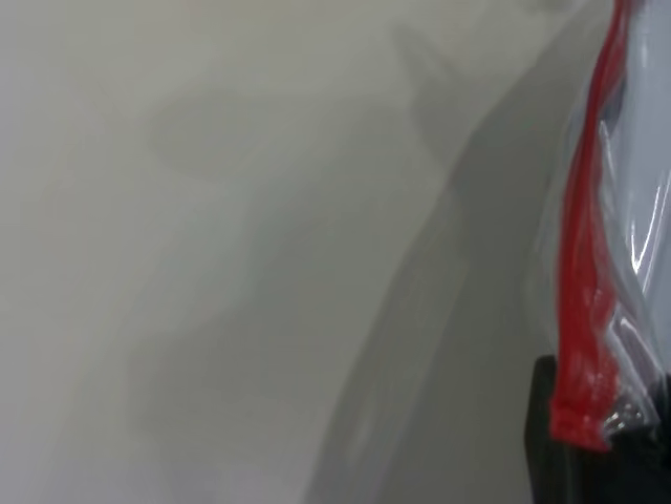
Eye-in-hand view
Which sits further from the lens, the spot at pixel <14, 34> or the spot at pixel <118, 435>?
The spot at pixel <14, 34>
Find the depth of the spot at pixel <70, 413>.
196 millimeters
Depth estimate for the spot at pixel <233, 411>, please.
206 millimeters
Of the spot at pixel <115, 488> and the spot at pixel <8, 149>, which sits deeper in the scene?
The spot at pixel <8, 149>
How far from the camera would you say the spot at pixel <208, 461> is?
198 millimeters
